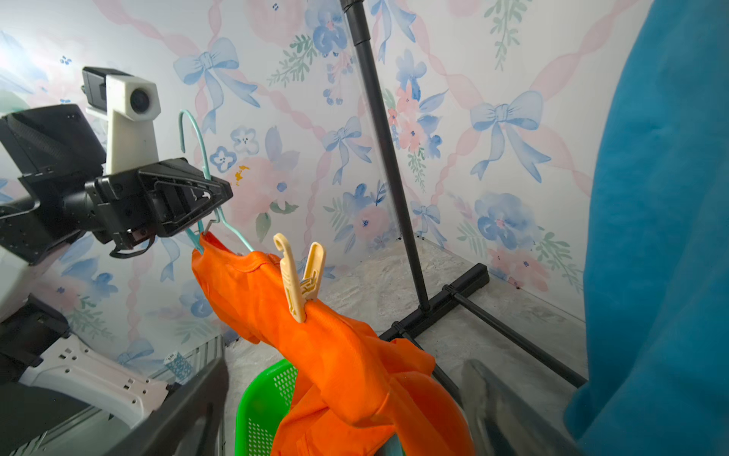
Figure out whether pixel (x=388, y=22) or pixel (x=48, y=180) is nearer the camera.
Looks like pixel (x=48, y=180).
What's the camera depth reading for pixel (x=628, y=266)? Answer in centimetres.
Pixel (x=628, y=266) sits about 27.1 centimetres away.
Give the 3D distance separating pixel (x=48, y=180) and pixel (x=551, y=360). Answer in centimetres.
Around 71.3 centimetres, point to point.
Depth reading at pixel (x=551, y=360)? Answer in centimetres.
The camera is 43.4 centimetres from pixel (x=551, y=360).
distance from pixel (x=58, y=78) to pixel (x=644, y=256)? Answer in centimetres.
I'd say 95.7 centimetres.
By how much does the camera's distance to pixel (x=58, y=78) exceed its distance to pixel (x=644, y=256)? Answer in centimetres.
Close to 24.5 centimetres.
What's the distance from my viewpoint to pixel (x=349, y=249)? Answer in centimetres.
I'd say 93.5 centimetres.
